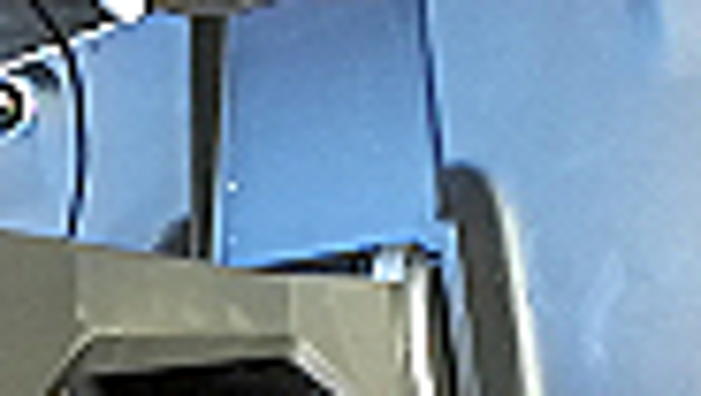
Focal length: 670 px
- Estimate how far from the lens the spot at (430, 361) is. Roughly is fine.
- 35 cm
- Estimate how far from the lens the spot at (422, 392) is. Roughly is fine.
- 34 cm
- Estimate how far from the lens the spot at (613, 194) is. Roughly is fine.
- 40 cm
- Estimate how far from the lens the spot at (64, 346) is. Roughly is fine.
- 15 cm
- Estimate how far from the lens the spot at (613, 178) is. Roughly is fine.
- 41 cm
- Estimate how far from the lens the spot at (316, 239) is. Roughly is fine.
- 49 cm
